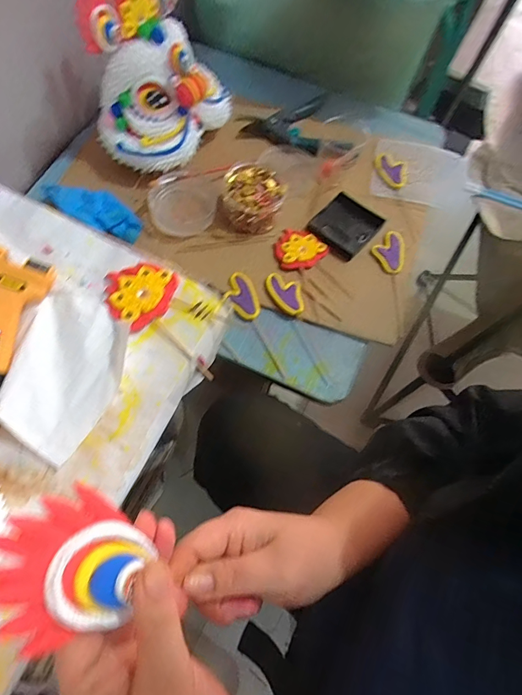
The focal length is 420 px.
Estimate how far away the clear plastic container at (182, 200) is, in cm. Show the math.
Edges: (146, 201), (217, 201)
Actual size ≈ 11.3 cm
Apparent size = 217 - 146 = 71 px
Depth = focal length * actual size / apparent size = 420 * 11.3 / 71 = 66.8 cm
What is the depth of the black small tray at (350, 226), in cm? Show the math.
Edges: (373, 211), (334, 255)
Actual size ≈ 9.2 cm
Apparent size = sqrt((373 - 334)^2 + (255 - 211)^2) = 59 px
Depth = focal length * actual size / apparent size = 420 * 9.2 / 59 = 65.5 cm
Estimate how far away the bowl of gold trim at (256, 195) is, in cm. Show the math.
Edges: (252, 163), (252, 235)
Actual size ≈ 11.3 cm
Apparent size = 235 - 163 = 72 px
Depth = focal length * actual size / apparent size = 420 * 11.3 / 72 = 65.9 cm
